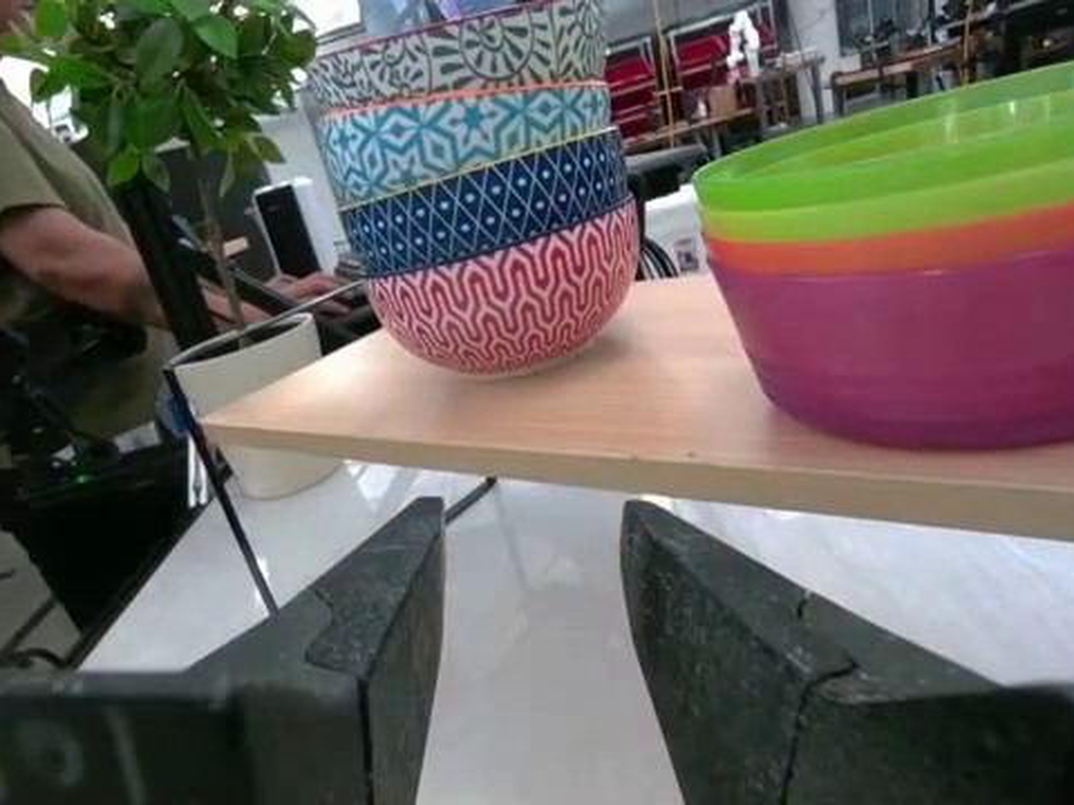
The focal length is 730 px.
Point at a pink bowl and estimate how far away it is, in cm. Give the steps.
Location: (491, 314)
Edge pixels: (397, 341), (637, 268)
Size in the image = sqrt((637 - 397)^2 + (341 - 268)^2) = 251 px
Physical size ≈ 10.5 cm
Distance = focal length * physical size / size in the image = 730 * 10.5 / 251 = 30.5 cm
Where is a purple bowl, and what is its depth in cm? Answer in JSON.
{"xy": [1003, 354], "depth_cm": 15.6}
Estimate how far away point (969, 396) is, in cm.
16.4
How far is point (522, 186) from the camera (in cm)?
26.2
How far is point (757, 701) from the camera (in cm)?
6.5
